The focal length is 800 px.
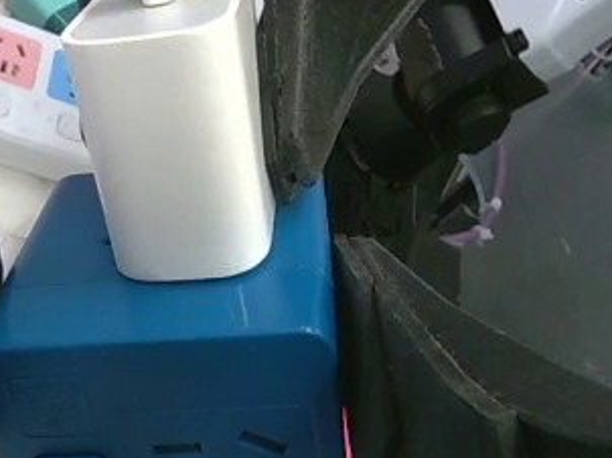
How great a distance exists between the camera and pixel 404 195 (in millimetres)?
565

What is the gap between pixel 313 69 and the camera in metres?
0.140

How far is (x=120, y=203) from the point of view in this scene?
123 mm

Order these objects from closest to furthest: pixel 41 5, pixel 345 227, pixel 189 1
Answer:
1. pixel 189 1
2. pixel 41 5
3. pixel 345 227

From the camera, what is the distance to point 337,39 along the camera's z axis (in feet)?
0.495

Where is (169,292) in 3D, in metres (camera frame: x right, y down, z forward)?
(-0.022, 0.010, 0.129)

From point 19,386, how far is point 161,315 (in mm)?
25

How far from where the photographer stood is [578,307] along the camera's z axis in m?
0.632

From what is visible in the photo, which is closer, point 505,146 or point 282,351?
point 282,351

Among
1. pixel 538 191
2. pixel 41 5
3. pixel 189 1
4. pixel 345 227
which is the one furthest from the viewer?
pixel 538 191

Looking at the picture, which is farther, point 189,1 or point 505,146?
point 505,146

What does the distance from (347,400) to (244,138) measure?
0.048 meters

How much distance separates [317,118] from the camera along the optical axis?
14.2cm

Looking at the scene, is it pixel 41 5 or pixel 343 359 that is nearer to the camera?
pixel 343 359

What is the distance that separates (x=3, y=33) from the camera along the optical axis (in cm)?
40.4

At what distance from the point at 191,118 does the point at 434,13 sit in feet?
1.244

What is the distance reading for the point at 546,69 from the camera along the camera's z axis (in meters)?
0.452

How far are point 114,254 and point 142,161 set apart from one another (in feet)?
0.070

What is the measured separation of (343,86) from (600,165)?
2.112 feet

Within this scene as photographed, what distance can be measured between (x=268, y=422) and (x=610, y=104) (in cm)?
76.3

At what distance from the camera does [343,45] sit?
15.4 centimetres

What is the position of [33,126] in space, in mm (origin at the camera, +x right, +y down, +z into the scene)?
(-140, -52, 392)

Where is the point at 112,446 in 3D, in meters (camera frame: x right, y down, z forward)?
(-0.032, 0.035, 0.129)
